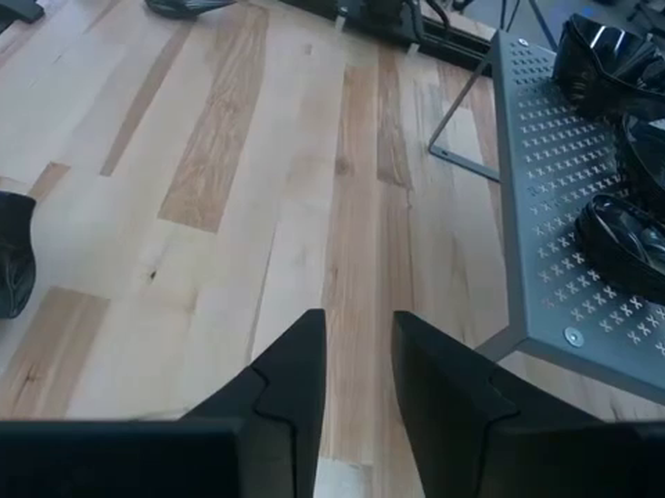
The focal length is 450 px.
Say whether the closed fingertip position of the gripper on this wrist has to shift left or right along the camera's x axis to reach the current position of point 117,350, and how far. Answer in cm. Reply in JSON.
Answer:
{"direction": "left", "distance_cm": 13.8}

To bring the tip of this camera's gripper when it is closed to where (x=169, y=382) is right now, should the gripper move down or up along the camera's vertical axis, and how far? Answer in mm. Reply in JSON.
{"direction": "down", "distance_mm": 62}

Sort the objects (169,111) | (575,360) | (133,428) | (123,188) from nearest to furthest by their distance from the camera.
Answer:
(133,428) < (575,360) < (123,188) < (169,111)

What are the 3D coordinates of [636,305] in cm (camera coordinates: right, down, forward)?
(15.6, 2.9, 23.4)

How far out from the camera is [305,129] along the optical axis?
455mm

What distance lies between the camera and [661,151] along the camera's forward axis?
29.9 centimetres

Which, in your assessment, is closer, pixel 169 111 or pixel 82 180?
pixel 82 180

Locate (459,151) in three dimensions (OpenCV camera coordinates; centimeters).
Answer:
(14.4, -11.2, 52.0)

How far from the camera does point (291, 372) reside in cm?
7.3

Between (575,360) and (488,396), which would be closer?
(488,396)

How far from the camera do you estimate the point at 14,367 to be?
244 millimetres

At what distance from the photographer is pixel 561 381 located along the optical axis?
0.369 m

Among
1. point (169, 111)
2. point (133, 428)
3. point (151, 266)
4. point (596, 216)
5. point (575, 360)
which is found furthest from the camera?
point (169, 111)

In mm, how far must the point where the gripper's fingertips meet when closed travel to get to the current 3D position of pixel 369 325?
234

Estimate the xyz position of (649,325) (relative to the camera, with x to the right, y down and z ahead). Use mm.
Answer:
(158, 38, 228)

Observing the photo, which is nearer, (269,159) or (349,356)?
(349,356)

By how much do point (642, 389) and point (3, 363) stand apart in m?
0.326

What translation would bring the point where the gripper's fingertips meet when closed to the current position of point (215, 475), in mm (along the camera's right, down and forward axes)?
(-17, 0, -73)

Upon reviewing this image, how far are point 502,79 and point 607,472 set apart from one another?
360mm

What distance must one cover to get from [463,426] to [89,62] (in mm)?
467

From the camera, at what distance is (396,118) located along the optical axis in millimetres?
521

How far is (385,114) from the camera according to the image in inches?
20.47

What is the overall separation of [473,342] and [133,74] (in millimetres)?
390

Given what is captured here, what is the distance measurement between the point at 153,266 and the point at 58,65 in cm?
23.3

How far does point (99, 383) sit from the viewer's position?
0.253 meters

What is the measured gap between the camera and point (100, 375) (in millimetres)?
256

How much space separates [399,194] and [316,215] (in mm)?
98
